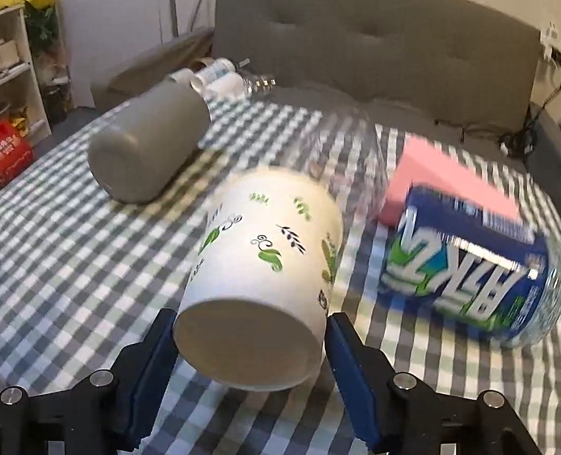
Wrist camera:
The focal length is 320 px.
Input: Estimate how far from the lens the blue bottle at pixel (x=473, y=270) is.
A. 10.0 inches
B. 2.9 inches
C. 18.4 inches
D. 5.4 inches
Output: D.
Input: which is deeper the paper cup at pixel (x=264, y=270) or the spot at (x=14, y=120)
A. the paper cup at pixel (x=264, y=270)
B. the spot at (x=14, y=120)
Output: B.
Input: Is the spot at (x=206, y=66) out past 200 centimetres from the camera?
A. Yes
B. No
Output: B.
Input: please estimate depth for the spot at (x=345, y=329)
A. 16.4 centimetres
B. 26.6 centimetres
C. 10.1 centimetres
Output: C.
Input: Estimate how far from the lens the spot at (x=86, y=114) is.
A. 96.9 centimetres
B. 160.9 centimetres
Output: B.
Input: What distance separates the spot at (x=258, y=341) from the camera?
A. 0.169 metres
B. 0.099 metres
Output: B.
